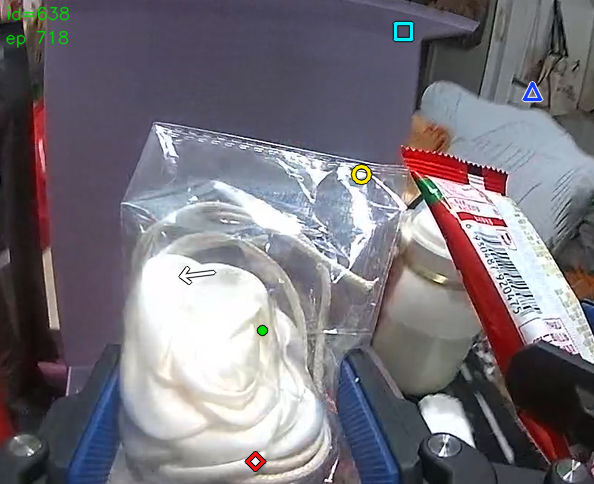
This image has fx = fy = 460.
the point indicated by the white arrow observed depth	0.104 metres
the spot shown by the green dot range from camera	0.102 metres
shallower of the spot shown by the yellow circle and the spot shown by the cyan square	the spot shown by the yellow circle
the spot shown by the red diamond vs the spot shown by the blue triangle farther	the spot shown by the blue triangle
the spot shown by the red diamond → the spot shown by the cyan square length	0.244 metres
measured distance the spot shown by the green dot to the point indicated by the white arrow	0.023 metres
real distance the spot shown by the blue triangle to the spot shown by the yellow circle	2.034 metres
